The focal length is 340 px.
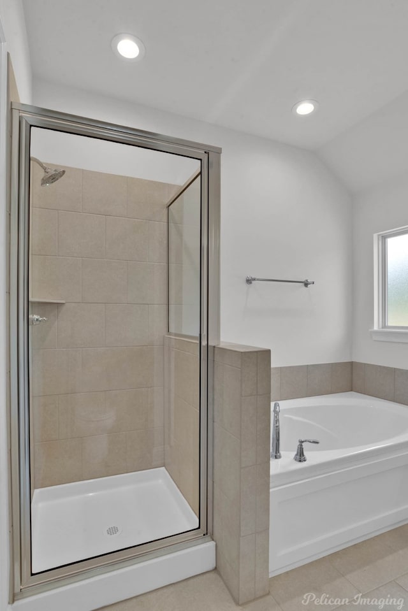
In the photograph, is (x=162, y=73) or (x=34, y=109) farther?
(x=162, y=73)

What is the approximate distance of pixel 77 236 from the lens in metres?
1.79

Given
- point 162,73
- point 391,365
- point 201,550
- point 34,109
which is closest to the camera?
point 34,109

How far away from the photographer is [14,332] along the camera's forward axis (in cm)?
129

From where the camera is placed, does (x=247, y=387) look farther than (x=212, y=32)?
No

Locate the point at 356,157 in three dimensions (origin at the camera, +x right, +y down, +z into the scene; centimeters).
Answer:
(121, -118, 268)

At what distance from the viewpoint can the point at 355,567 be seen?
161 cm

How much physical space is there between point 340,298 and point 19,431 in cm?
259

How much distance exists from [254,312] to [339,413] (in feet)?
3.40

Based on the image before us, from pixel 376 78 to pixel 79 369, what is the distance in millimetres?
2403

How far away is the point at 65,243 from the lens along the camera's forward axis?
173 centimetres

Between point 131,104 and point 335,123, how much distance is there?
147 centimetres

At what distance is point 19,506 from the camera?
4.31ft

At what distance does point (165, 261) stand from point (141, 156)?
0.55 metres

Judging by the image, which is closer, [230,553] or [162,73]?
[230,553]

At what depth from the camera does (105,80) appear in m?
2.05

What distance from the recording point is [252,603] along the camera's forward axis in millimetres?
1418

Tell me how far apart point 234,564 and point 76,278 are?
1.53 metres

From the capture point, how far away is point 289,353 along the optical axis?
2.72 metres

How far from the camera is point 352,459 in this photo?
1.71 meters

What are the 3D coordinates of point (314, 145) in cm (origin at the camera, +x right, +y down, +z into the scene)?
(91, -132, 276)

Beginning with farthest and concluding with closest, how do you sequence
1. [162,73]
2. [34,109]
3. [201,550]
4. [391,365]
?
[391,365] > [162,73] > [201,550] > [34,109]

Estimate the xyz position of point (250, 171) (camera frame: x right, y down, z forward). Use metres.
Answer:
(0.36, -1.03, 2.59)
